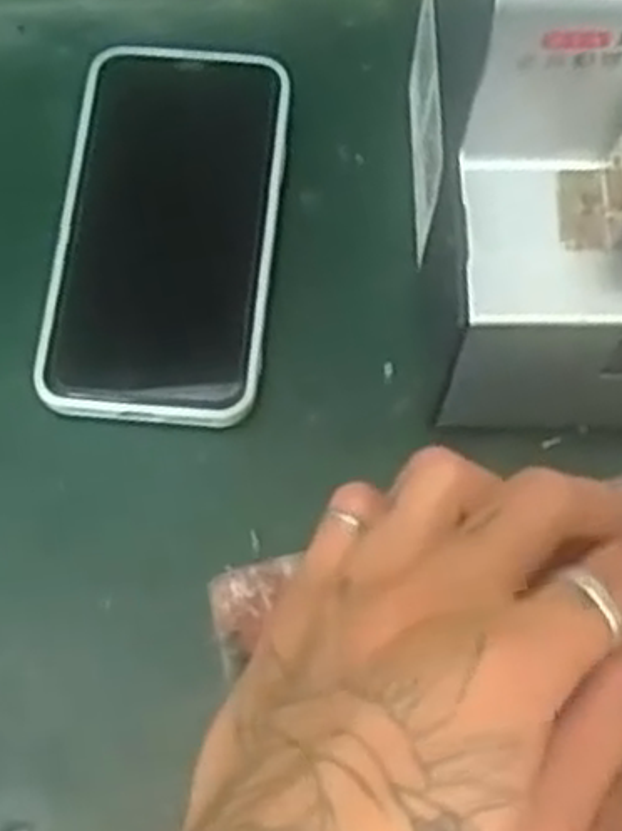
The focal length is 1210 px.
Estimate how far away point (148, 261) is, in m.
0.42
